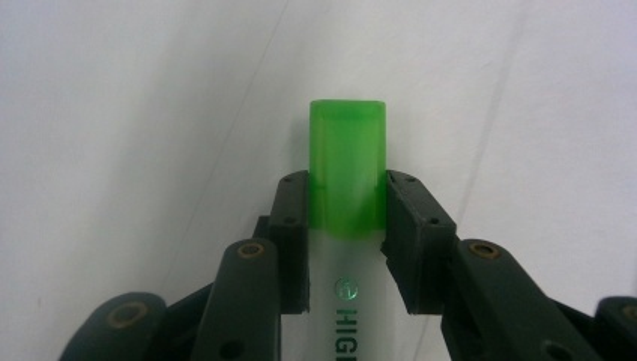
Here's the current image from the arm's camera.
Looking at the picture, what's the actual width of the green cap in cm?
About 2.1 cm
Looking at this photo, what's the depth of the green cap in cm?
About 8.9 cm
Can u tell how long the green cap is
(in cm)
About 3.7 cm
